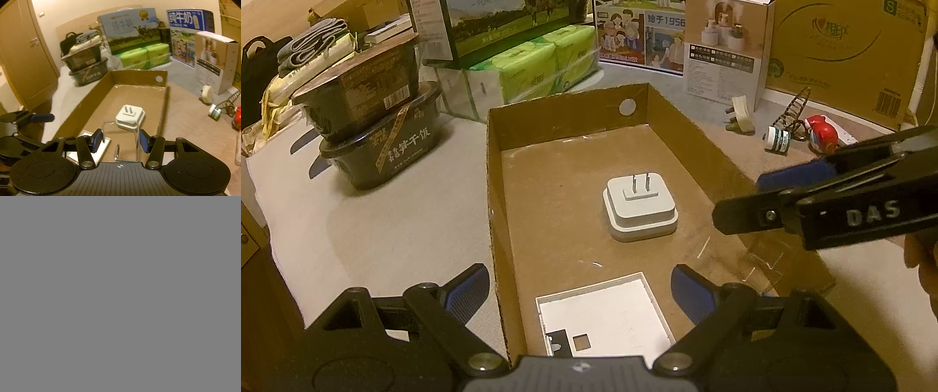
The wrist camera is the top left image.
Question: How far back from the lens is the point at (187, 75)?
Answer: Depth: 0.391 m.

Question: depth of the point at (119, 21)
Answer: The camera is 0.391 m from the point at (119, 21).

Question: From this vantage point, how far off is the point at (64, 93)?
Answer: Roughly 0.532 m.

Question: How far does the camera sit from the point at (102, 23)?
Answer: Roughly 0.378 m from the viewpoint.

